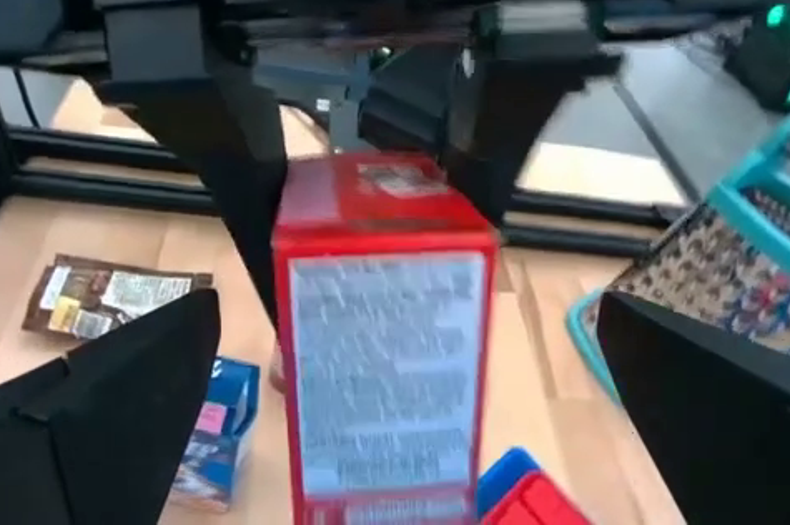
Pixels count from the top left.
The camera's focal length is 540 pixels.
How far does the box near (385,241) sit to either side of the jaws?
7 mm left
The brown packet on the left side of the tool? Reply YES or NO.
YES
If the end effector travels 700 mm straight along where it's pointed, does it stop short of the brown packet? Reply YES or NO.
NO
